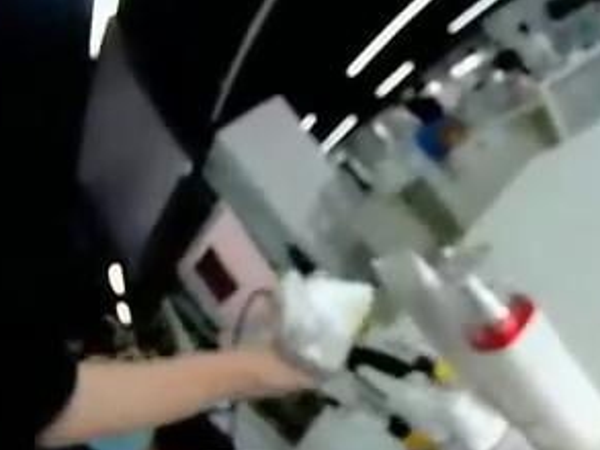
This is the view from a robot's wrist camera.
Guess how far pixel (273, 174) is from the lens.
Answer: Roughly 466.3 centimetres
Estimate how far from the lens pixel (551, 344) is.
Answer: Roughly 20.9 centimetres
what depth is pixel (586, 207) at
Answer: Roughly 54.5 centimetres
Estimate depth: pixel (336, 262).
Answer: Roughly 444.0 centimetres
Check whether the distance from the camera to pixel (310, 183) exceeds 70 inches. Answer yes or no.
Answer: Yes
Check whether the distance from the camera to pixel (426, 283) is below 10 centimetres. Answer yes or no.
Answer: No
